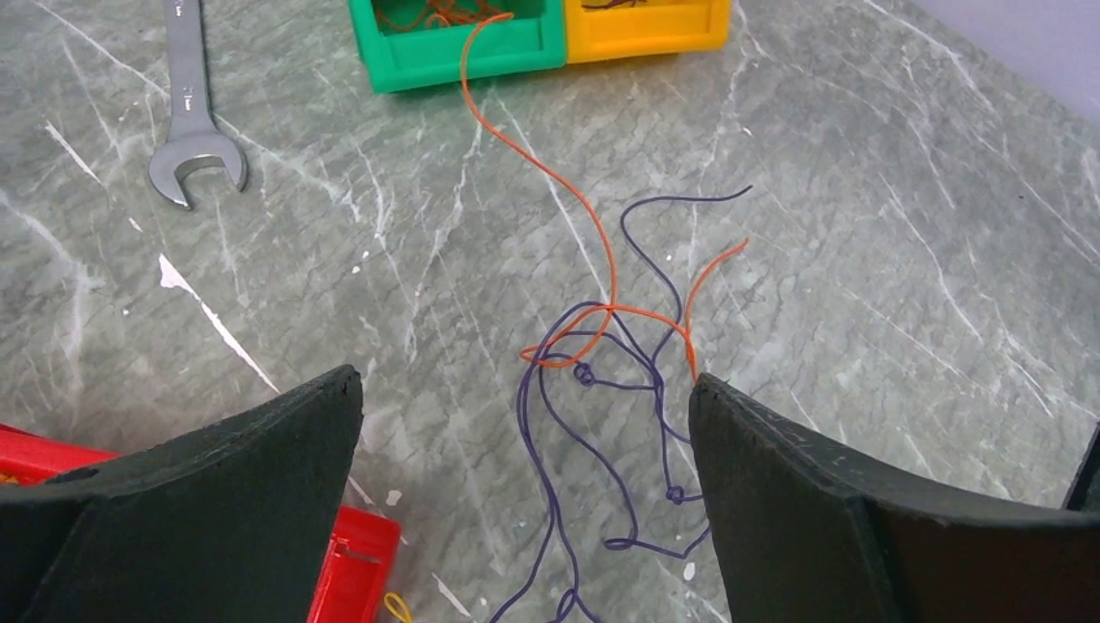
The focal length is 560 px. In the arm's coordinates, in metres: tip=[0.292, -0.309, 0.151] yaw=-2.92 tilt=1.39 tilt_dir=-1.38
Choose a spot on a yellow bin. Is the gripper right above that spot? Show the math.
Yellow bin: pixel (647, 26)
Where the gripper would land: (492, 485)
Gap right in the image ≈ 0.080 m
Gap up in the image ≈ 0.283 m
Image right, in the arm's axes = (cos(yaw), sin(yaw)) = (cos(-2.92), sin(-2.92)) = (-0.976, -0.220)
Image up, in the arm's axes = (-sin(yaw), cos(yaw)) = (0.220, -0.976)
Move = gap right · image right + gap up · image up = 0.080 · (-0.976, -0.220) + 0.283 · (0.220, -0.976) = (-0.016, -0.294) m
Target = tip + move = (0.292, -0.309) + (-0.016, -0.294) = (0.276, -0.603) m
Length of the move = √((-0.016)² + (-0.294)²) = 0.294 m
Lined up (within 0.02 m)? 0.294 ≥ 0.02, so no
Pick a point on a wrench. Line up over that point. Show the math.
Wrench: pixel (196, 148)
Where the gripper would land: (492, 485)
Gap right in the image ≈ -0.177 m
Gap up in the image ≈ 0.172 m
Image right, in the arm's axes = (cos(yaw), sin(yaw)) = (cos(-2.92), sin(-2.92)) = (-0.976, -0.220)
Image up, in the arm's axes = (-sin(yaw), cos(yaw)) = (0.220, -0.976)
Move = gap right · image right + gap up · image up = -0.177 · (-0.976, -0.220) + 0.172 · (0.220, -0.976) = (0.211, -0.129) m
Target = tip + move = (0.292, -0.309) + (0.211, -0.129) = (0.503, -0.438) m
Length of the move = √(0.211² + (-0.129)²) = 0.247 m
Lined up before the move (within 0.02 m)? 0.247 ≥ 0.02, so no
